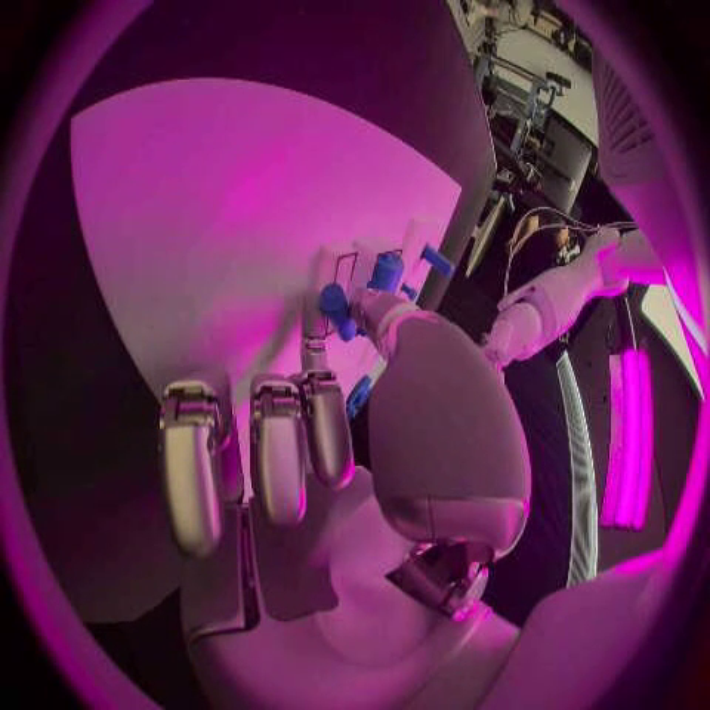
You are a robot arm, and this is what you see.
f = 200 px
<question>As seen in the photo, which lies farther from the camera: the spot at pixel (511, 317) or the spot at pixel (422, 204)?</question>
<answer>The spot at pixel (511, 317)</answer>
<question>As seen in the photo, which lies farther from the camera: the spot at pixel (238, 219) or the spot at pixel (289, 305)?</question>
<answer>The spot at pixel (289, 305)</answer>
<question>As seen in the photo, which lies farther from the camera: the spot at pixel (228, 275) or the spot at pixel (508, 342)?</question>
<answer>The spot at pixel (508, 342)</answer>
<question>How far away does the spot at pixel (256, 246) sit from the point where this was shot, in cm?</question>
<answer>8 cm</answer>
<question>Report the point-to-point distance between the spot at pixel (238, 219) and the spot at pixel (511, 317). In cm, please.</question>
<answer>44 cm</answer>
